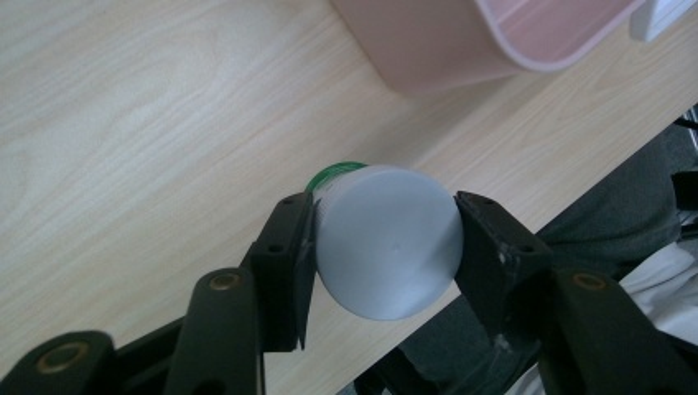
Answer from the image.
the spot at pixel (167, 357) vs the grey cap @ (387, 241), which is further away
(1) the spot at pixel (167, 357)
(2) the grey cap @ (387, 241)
2
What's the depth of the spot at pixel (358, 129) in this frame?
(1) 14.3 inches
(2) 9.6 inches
2
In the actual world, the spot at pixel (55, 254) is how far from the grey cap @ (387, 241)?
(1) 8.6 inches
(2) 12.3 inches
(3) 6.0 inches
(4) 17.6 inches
1
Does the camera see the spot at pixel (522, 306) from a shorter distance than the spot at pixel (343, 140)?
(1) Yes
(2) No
1
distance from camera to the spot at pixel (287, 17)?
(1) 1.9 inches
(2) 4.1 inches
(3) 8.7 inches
3
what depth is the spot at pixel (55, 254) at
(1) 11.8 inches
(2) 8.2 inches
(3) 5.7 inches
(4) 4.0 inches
2
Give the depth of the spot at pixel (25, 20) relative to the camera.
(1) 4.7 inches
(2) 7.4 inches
2
